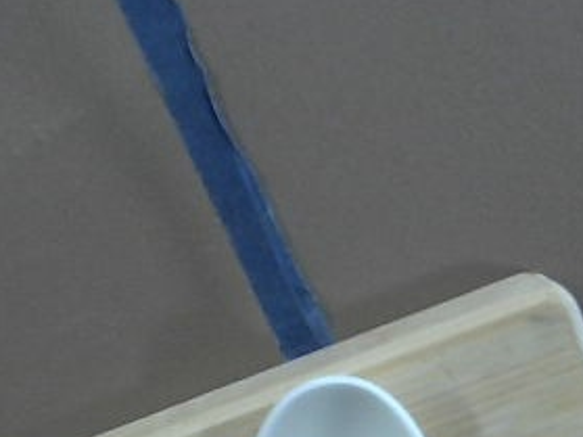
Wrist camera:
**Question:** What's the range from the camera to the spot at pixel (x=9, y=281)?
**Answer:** 17.4 centimetres

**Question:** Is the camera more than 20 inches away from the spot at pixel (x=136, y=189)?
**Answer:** no

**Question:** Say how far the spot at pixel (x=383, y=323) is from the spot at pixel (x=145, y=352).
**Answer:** 4.3 centimetres

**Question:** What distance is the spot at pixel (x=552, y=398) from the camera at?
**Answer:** 16.3 centimetres

